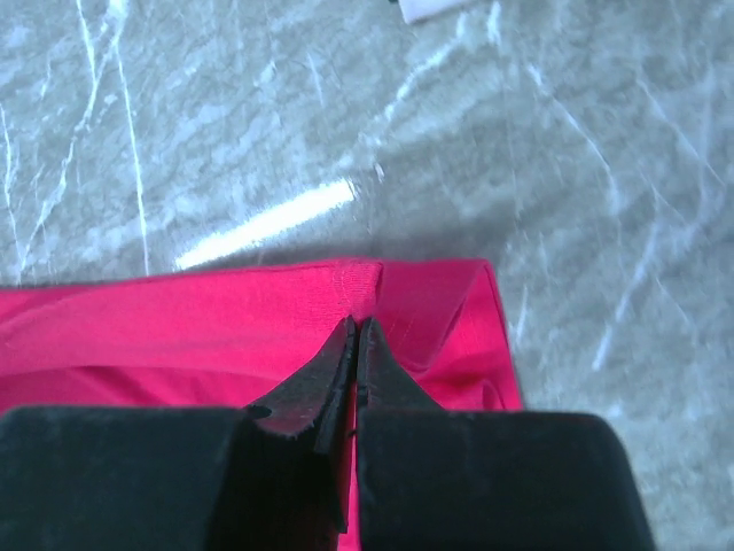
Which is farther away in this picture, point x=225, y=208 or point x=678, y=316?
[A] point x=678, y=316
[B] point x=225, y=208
[B] point x=225, y=208

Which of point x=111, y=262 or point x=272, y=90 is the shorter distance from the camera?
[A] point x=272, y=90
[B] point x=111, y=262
[A] point x=272, y=90

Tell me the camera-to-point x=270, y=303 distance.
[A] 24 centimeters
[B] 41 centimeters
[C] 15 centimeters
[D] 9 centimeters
[A] 24 centimeters

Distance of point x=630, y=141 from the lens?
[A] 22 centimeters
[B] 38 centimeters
[A] 22 centimeters

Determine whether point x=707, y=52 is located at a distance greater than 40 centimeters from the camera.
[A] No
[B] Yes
[A] No

